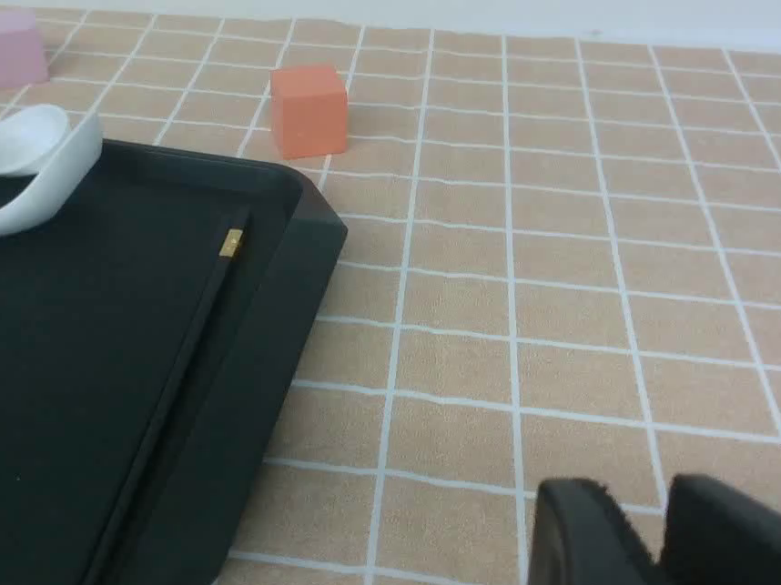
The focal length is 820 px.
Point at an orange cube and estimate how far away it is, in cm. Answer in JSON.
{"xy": [309, 94], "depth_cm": 42.7}
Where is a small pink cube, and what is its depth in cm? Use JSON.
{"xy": [14, 62], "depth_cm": 49.9}
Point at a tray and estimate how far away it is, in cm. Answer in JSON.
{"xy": [62, 567], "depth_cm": 26.6}
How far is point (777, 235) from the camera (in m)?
0.394
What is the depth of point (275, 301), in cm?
32.7
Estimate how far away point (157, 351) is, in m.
0.337
